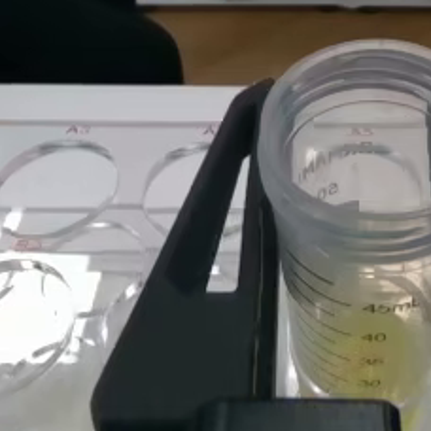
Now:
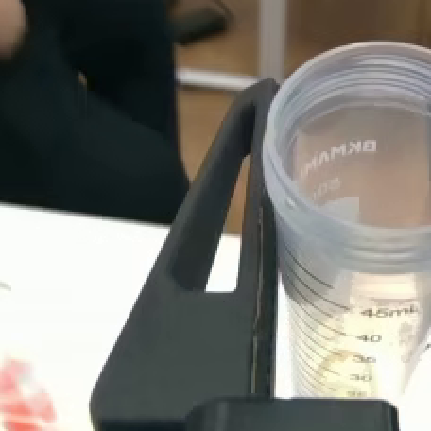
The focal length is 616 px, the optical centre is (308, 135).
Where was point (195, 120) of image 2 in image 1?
hidden
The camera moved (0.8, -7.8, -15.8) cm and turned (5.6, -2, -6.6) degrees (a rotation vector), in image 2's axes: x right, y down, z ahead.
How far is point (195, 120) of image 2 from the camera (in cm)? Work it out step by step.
Same point in image 1: hidden, so can't triangulate
Depth by eye ≈ 172.4 cm
